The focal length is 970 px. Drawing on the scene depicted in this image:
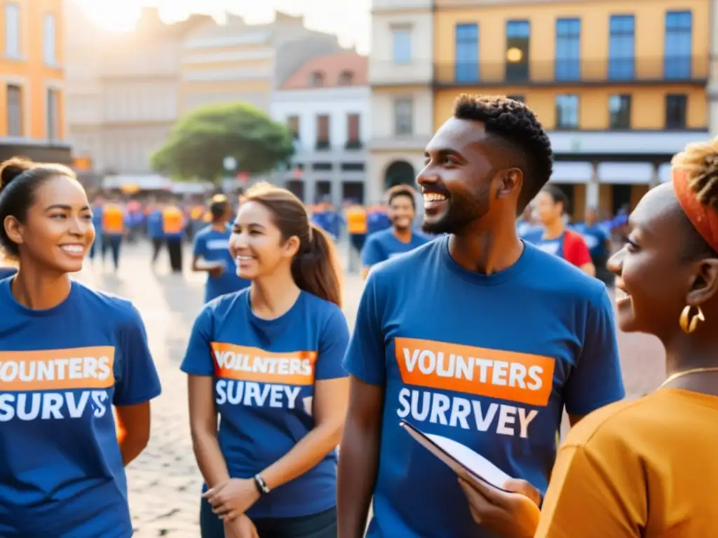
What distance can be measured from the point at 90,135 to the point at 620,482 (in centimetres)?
6645

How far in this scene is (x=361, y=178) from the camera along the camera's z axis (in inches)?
2106

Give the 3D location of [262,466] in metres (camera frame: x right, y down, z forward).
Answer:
(-0.34, 0.69, 3.38)

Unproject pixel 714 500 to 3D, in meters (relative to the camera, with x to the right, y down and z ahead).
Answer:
(0.56, 0.37, 1.53)

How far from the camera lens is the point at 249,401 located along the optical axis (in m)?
3.43

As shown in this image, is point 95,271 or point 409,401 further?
point 95,271

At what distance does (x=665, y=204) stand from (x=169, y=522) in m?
4.34

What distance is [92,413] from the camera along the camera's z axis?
118 inches

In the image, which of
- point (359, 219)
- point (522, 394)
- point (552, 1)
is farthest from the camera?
point (552, 1)

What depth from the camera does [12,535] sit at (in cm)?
289

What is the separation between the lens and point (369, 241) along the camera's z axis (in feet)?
28.4

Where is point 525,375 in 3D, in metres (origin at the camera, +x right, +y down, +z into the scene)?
(0.42, 0.27, 2.42)

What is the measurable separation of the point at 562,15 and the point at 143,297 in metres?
29.0

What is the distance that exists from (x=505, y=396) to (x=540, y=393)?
90 millimetres

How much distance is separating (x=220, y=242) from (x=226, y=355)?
6.01 meters

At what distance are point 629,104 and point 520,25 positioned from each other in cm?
578

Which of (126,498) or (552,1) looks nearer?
(126,498)

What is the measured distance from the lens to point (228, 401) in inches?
136

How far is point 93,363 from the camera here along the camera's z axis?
305 cm

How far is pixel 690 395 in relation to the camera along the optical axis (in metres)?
1.59

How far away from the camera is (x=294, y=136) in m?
54.1

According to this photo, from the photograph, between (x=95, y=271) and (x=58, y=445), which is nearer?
(x=58, y=445)

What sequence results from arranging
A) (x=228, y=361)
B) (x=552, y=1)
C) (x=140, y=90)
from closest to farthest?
(x=228, y=361) → (x=552, y=1) → (x=140, y=90)
